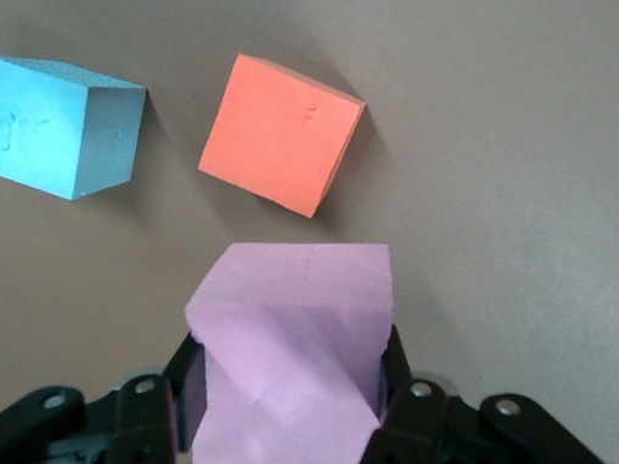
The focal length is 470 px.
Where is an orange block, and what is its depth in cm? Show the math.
Location: (281, 136)
Edge pixels: (219, 108), (340, 162)
Size in pixels = √((340 − 219)² + (162 − 108)²) = 133 px
True size ≈ 6.3 cm
Depth = focal length × true size / size in pixels = 470 × 6.3 / 133 = 22.3 cm
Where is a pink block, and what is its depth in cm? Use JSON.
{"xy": [293, 354], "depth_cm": 13.8}
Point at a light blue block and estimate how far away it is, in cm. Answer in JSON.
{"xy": [56, 129], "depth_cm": 23.9}
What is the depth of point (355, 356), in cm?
13.7
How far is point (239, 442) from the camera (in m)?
0.14
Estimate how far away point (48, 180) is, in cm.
24.5
